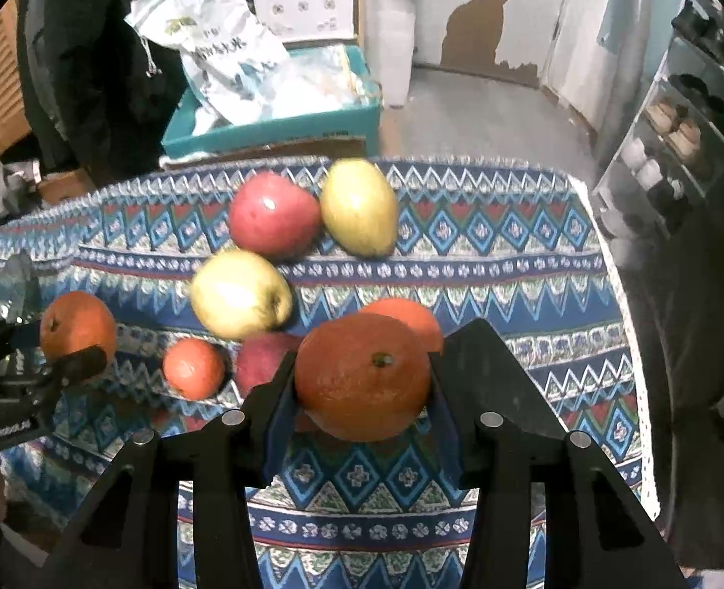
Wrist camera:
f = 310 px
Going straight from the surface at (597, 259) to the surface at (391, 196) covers 0.213 m.
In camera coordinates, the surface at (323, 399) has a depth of 0.090 m.
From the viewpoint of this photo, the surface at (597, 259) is 0.242 m away.
